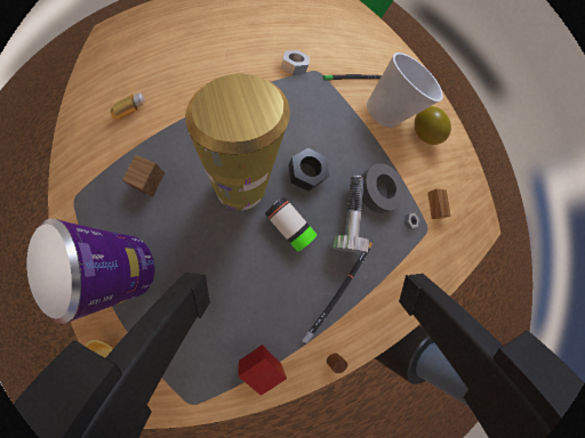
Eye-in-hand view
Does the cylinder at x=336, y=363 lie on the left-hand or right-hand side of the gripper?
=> I'd say right.
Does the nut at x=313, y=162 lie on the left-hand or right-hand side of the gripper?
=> I'd say right.
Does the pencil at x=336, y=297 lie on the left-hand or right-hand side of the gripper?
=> I'd say right.
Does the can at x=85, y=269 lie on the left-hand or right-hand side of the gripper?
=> I'd say left.
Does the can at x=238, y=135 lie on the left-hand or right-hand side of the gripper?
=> I'd say left.
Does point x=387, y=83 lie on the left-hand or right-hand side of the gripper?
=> I'd say right.
